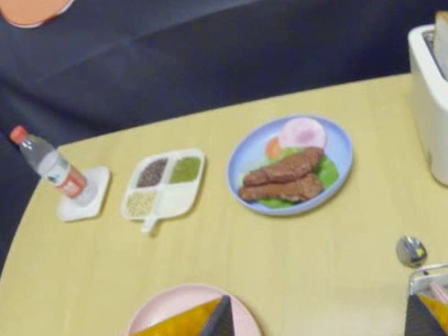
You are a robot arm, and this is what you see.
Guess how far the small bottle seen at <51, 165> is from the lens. The camera depth at the small bottle seen at <51, 165> is 23.7 inches.
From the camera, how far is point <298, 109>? By my estimate, point <298, 109> is 25.6 inches from the camera.
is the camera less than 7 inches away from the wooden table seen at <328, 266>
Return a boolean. False
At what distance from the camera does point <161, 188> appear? From where the picture was taken, point <161, 188> is about 24.2 inches away.
